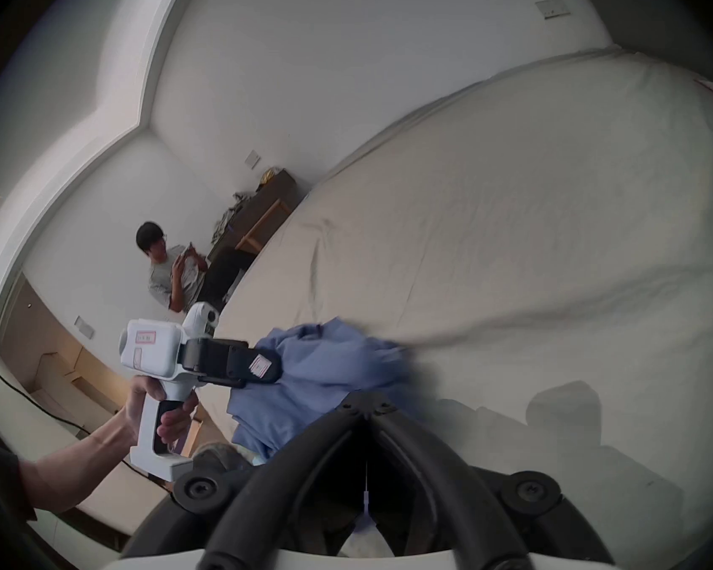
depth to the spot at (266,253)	40.9 inches
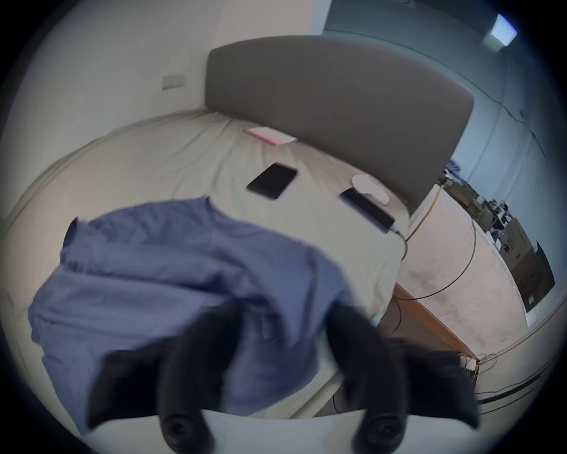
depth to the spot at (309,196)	13.9 inches
